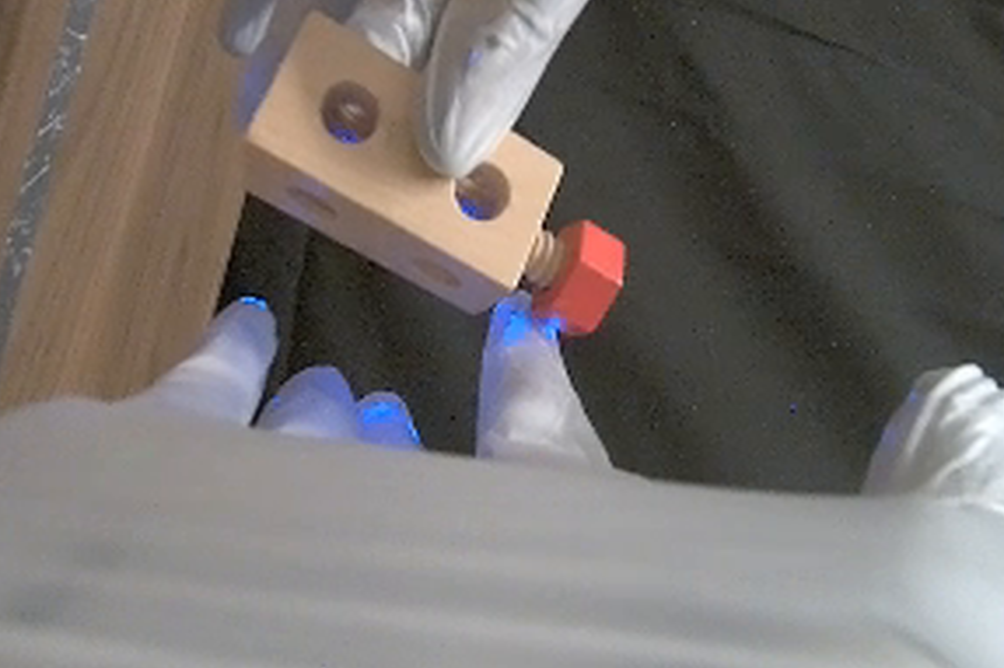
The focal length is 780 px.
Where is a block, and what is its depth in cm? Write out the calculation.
Position in the image: (393, 173)
Opposite edges: (267, 93), (532, 241)
Size in the image = sqrt((532 - 267)^2 + (241 - 93)^2) = 304 px
Real size: about 6.2 cm
Depth = focal length * real size / size in the image = 780 * 6.2 / 304 = 15.9 cm
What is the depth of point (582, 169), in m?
0.611
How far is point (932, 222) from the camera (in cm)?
63.1
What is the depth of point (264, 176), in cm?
16.3
